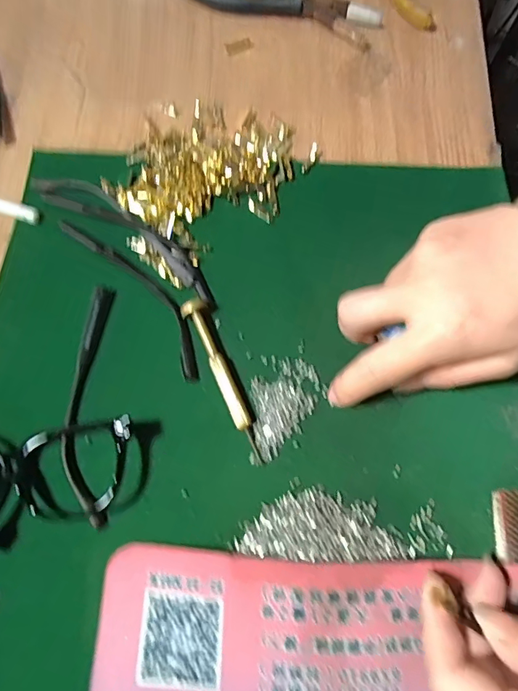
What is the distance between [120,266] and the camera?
27.5cm

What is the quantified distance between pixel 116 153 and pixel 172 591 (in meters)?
0.27

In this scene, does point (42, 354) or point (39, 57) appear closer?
point (42, 354)

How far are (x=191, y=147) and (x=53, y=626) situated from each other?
0.929ft

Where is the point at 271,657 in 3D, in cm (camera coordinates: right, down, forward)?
(0.6, 14.2, 20.6)

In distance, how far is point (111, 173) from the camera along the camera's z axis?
0.30 meters

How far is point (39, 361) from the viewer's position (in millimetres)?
266

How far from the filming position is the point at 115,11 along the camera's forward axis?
0.34 meters

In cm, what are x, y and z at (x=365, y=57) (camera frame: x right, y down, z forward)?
(7.8, -21.0, 33.1)

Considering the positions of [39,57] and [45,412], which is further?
[39,57]

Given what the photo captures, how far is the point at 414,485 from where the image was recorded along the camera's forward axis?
0.24 m

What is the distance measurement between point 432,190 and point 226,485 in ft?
0.73

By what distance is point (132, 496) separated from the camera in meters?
0.24

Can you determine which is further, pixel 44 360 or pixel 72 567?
pixel 44 360

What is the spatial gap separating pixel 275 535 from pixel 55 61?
0.35 meters

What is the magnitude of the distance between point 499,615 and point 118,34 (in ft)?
1.40

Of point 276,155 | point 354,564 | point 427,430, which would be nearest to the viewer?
point 354,564

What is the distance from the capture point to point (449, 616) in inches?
7.54

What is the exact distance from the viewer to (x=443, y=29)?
0.34 m

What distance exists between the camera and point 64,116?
319 millimetres

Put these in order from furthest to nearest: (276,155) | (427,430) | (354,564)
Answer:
(276,155), (427,430), (354,564)

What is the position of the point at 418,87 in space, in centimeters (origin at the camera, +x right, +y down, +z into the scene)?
(11.3, -18.3, 32.2)

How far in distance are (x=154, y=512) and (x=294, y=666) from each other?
9.6cm
